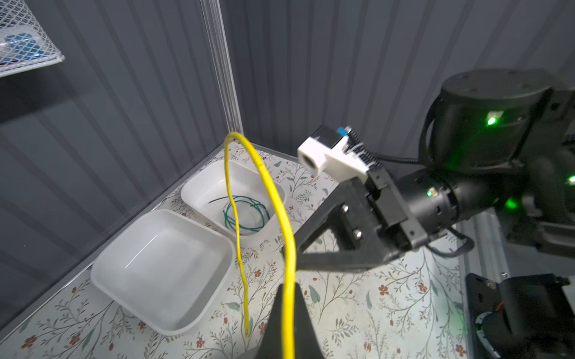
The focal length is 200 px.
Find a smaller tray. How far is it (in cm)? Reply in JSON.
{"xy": [162, 268], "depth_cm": 42.3}
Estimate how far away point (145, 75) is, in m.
0.461
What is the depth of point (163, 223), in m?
0.466
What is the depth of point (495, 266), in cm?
42.0
